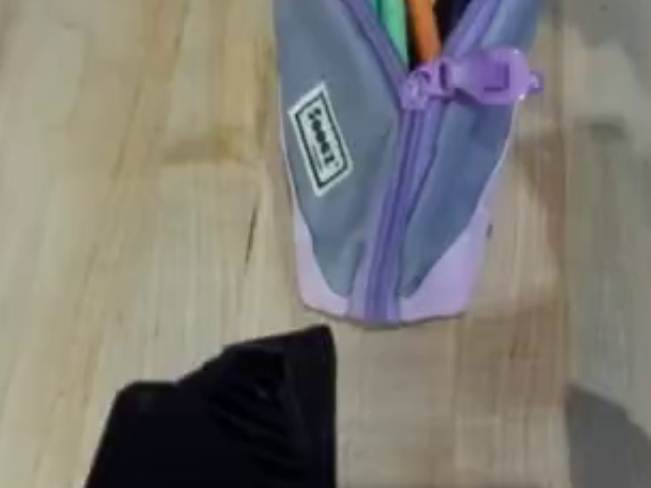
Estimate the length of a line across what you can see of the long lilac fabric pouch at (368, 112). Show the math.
Real size: about 9.0 cm
Endpoints: (281, 112), (512, 112)
Size in pixels = 512 - 281 = 231 px
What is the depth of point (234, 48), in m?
0.375
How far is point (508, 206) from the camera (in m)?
0.342
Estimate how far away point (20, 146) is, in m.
0.361
